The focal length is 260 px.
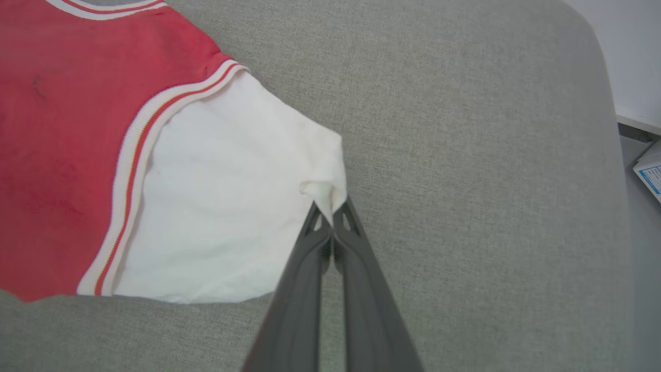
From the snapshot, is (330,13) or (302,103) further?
(330,13)

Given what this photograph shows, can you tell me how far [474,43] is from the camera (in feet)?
0.715

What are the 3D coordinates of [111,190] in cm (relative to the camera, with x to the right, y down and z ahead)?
(-13.9, 0.5, 15.5)

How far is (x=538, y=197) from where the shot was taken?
18.5 centimetres

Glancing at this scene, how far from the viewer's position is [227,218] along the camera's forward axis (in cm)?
14.9

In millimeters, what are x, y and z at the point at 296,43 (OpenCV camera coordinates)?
(-26, -111, 197)

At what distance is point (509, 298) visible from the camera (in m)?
0.166

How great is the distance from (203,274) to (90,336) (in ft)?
0.268

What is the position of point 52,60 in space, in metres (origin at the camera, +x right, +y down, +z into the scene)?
(-0.200, -0.089, 0.169)

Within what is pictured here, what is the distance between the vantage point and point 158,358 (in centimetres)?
14.4

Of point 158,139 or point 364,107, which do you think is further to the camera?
point 364,107

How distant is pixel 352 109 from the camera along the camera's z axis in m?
0.187

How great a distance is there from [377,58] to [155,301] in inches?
9.12

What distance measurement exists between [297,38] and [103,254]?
0.202m

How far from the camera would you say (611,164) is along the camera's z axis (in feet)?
0.667

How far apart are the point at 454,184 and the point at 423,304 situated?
0.278 feet

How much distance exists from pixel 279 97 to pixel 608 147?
0.927ft

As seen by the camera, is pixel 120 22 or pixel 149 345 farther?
pixel 120 22

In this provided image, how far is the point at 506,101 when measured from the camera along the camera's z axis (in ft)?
0.670

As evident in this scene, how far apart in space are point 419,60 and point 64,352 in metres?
0.320

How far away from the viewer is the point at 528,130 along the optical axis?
199mm
